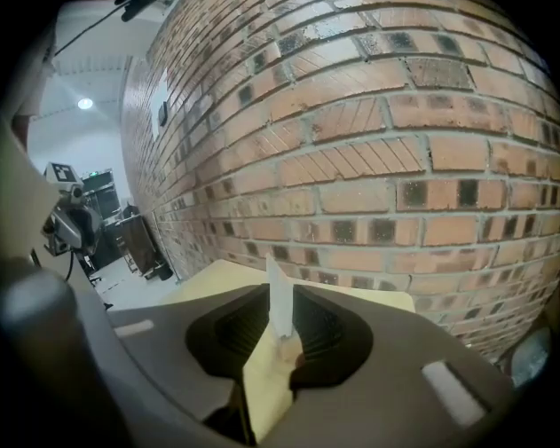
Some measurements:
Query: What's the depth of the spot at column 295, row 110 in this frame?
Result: 0.18 m
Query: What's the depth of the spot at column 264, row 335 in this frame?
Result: 0.20 m
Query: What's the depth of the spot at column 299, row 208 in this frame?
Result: 0.25 m
